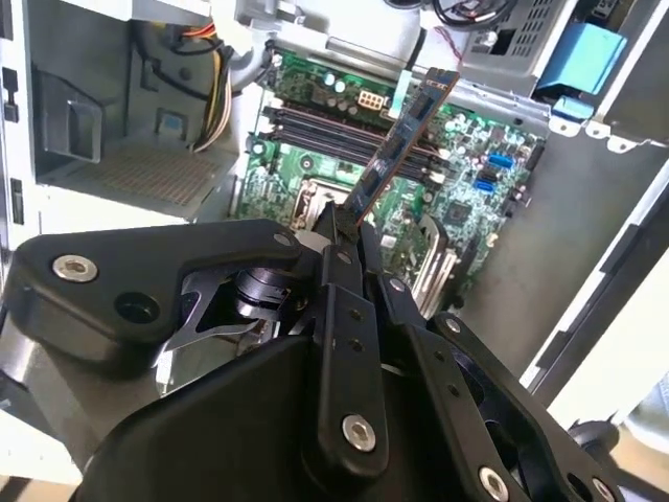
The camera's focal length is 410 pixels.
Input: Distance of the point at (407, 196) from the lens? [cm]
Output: Around 37.6cm.
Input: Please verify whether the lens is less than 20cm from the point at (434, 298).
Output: No.
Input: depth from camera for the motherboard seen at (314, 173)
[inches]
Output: Around 14.4in.
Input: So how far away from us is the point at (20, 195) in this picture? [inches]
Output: Around 8.5in.
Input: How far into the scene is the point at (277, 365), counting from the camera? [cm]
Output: Around 7.8cm.
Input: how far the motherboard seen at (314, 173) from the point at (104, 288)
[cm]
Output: Around 30.8cm.
